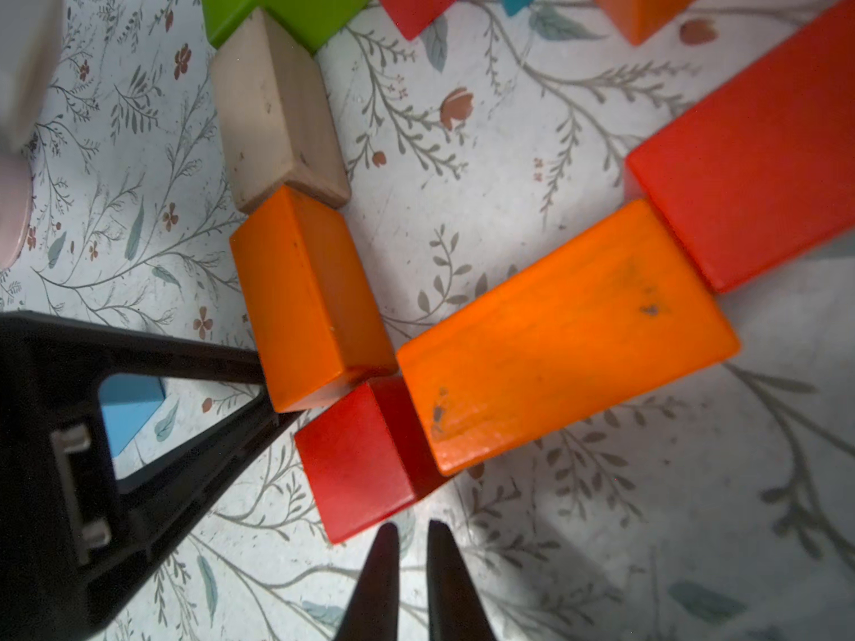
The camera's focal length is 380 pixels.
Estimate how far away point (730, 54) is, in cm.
8.7
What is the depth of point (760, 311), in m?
0.081
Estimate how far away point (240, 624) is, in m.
0.154
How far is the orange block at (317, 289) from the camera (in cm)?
11.7
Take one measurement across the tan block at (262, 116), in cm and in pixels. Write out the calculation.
Real size ≈ 3.9 cm
Opposite edges: (219, 126), (328, 101)
Size in the image = √((328 − 219)² + (126 − 101)²) = 112 px
